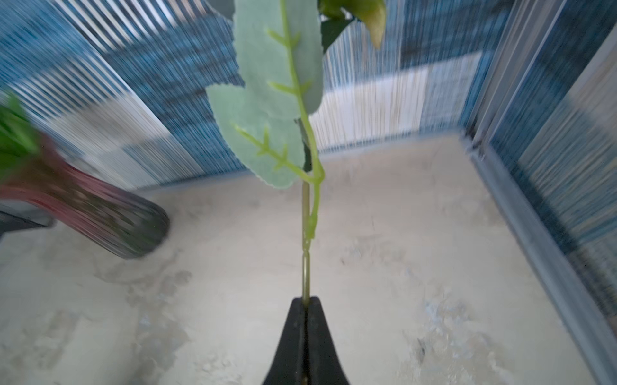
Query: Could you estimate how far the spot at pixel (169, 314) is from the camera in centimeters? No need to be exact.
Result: Approx. 34 cm.
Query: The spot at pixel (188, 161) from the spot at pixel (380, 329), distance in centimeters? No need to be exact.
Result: Approx. 47 cm.
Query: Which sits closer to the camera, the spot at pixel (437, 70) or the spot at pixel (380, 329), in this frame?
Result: The spot at pixel (380, 329).
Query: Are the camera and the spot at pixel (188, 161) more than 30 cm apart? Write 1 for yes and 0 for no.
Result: 1
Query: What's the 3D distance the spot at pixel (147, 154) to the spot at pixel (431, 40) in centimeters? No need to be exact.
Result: Approx. 55 cm.
